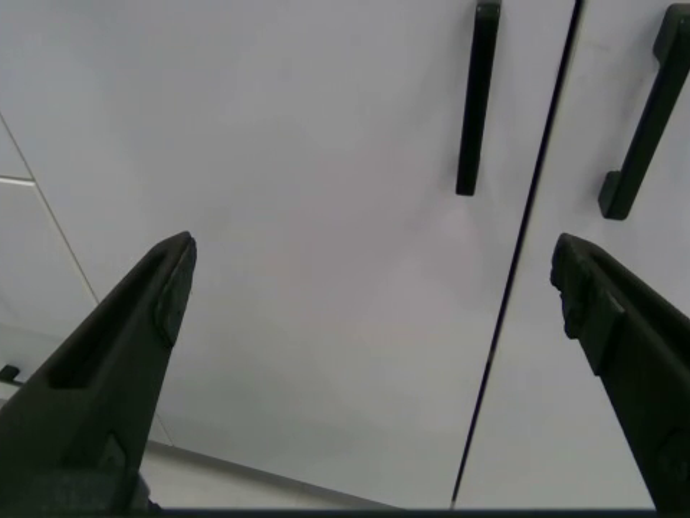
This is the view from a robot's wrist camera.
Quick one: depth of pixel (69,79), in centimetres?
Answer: 32.1 centimetres.
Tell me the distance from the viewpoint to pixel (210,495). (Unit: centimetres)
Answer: 68.4 centimetres.
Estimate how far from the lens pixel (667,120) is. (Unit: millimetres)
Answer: 230 millimetres.
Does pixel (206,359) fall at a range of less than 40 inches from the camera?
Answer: Yep.
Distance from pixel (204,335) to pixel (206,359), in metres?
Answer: 0.039 metres.
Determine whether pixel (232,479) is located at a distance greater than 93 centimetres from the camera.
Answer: Nope.
